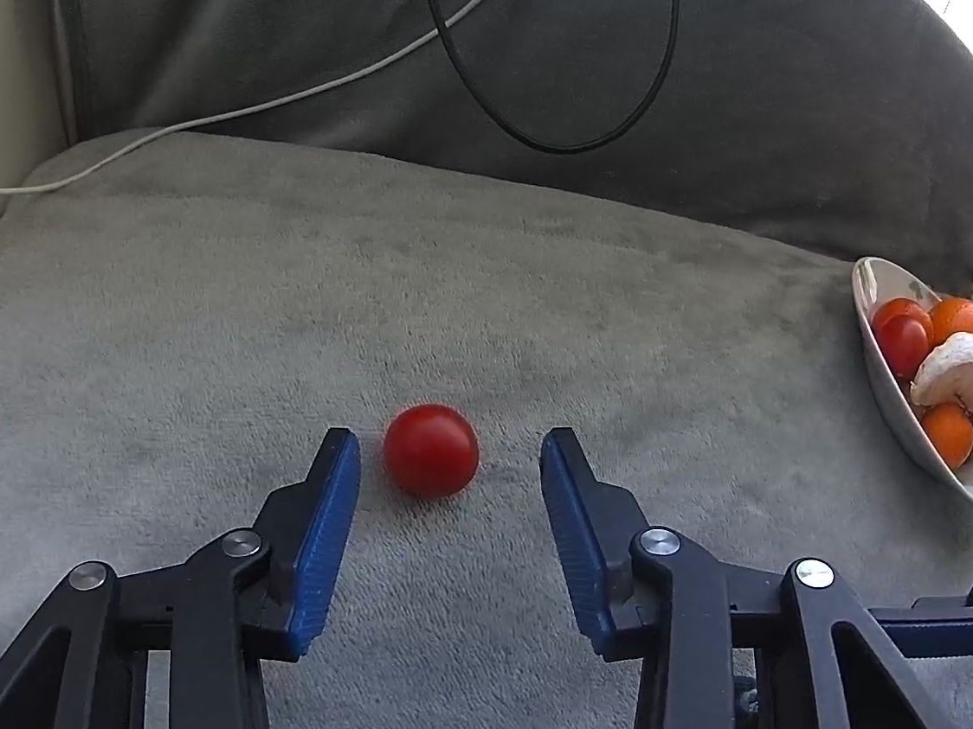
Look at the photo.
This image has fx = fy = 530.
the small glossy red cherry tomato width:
2.5 cm
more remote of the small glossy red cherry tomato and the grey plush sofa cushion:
The grey plush sofa cushion
